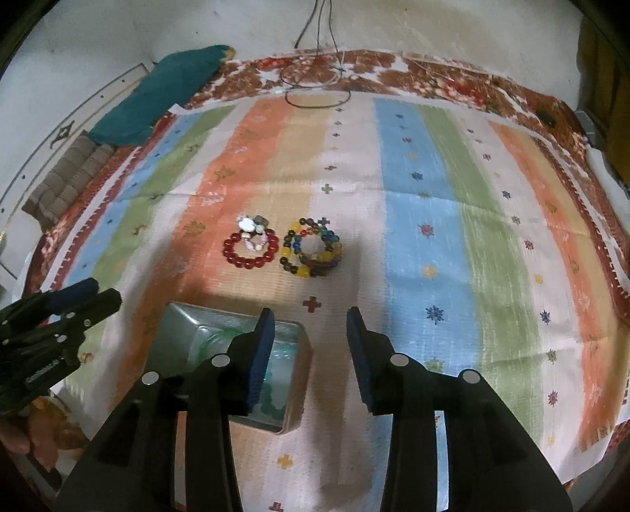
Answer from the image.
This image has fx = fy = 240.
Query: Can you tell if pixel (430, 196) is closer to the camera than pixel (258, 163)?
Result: yes
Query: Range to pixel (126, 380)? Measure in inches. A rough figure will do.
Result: 8
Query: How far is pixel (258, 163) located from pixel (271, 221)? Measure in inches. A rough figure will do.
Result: 6
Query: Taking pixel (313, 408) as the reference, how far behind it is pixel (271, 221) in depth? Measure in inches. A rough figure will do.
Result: 5
